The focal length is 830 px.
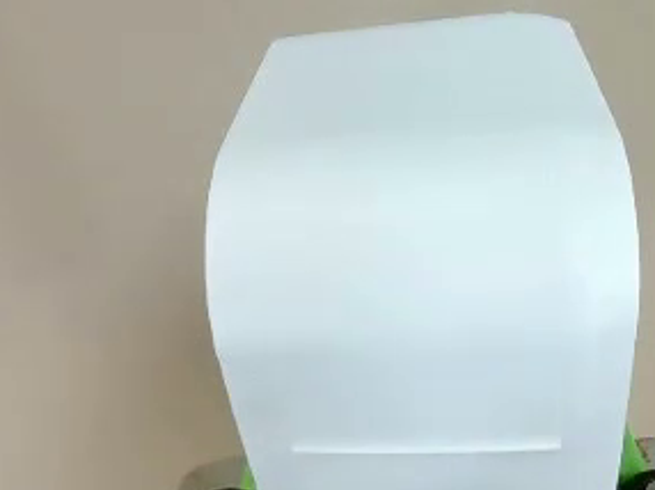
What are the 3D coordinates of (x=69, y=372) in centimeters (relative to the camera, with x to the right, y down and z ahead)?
(-12.1, 6.1, 37.8)

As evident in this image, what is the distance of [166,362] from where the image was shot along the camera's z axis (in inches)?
14.92

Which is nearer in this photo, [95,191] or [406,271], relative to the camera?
[406,271]

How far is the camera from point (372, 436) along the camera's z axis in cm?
9.9

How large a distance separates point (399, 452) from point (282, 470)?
1.5cm

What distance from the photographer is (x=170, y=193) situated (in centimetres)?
36.9

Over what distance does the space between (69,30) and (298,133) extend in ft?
0.970

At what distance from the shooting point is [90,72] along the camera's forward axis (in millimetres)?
360

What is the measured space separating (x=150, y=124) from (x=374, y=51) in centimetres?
26.5

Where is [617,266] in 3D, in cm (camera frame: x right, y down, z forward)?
(3.1, 0.3, 8.7)

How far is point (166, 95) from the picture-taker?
36.3 centimetres

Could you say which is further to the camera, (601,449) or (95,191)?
(95,191)

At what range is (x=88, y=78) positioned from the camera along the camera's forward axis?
361 millimetres

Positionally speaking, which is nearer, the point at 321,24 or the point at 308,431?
the point at 308,431

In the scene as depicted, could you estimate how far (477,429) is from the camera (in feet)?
0.319

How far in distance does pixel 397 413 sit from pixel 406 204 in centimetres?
2.5

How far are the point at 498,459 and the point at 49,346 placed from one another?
317 millimetres

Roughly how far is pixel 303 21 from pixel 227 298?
0.941 ft

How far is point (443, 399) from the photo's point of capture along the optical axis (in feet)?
0.313

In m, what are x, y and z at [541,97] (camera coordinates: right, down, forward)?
(0.026, -0.018, 0.098)

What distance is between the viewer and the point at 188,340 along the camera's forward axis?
14.87 inches
